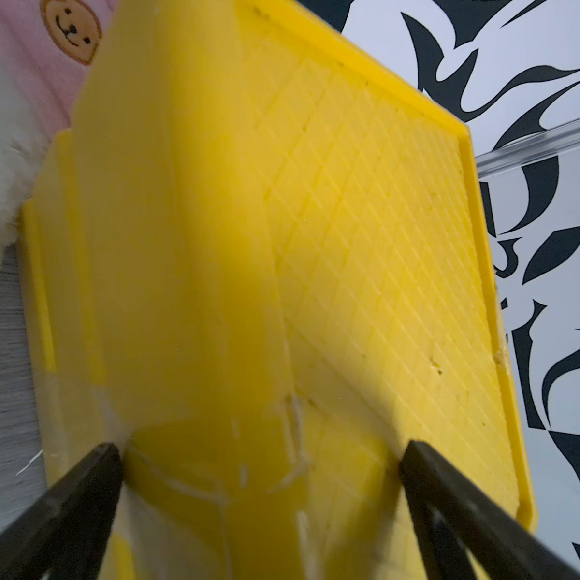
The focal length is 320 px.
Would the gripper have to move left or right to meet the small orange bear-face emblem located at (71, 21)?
Left!
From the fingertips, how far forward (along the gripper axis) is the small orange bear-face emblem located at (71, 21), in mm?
155mm in the pointing direction.
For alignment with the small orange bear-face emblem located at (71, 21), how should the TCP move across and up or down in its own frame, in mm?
Go 101mm to the left and 126mm up.
